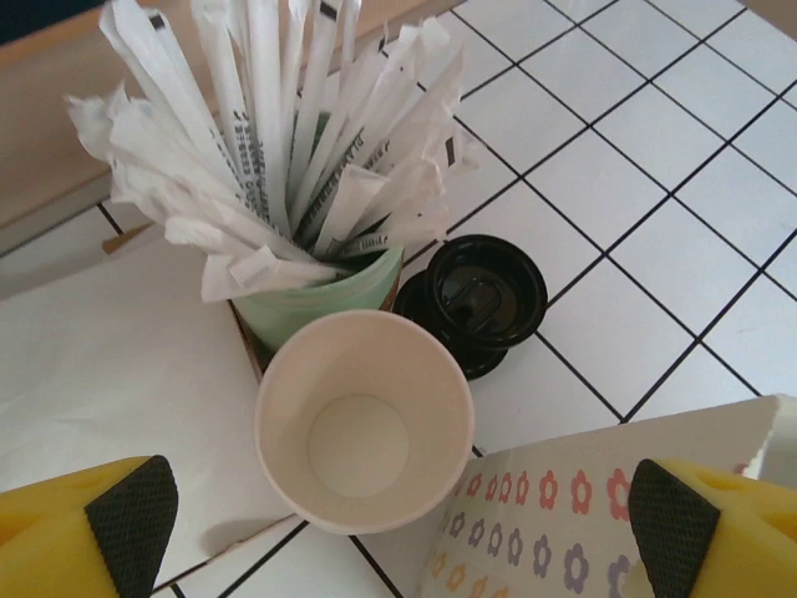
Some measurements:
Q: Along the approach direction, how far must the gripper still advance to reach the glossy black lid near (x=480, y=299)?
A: about 260 millimeters
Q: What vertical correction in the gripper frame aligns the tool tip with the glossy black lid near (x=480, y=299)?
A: down by 89 millimeters
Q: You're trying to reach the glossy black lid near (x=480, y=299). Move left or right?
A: right
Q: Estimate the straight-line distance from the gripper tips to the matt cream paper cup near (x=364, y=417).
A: about 208 millimeters
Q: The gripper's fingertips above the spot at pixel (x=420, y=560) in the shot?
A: yes
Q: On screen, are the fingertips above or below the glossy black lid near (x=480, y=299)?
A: below
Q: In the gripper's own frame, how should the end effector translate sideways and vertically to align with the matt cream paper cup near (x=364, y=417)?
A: left by 22 millimeters / down by 123 millimeters
